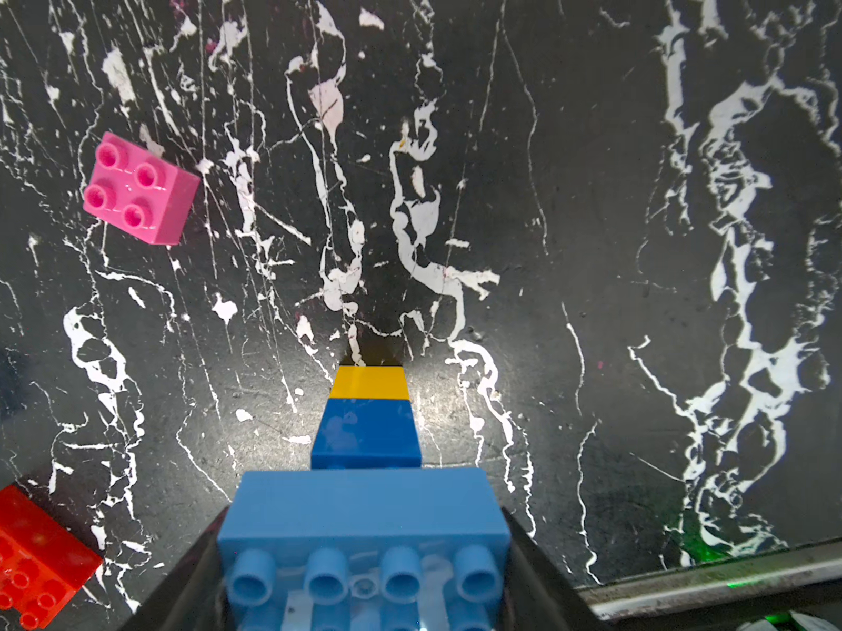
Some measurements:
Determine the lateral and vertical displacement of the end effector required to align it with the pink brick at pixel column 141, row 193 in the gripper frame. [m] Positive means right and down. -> (-0.097, -0.066)
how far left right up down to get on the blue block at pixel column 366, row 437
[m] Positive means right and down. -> (-0.002, -0.008)
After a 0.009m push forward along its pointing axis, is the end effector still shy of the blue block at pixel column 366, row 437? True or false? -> True
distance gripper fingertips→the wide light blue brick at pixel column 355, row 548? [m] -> 0.028
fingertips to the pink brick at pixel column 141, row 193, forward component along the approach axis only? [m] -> 0.089
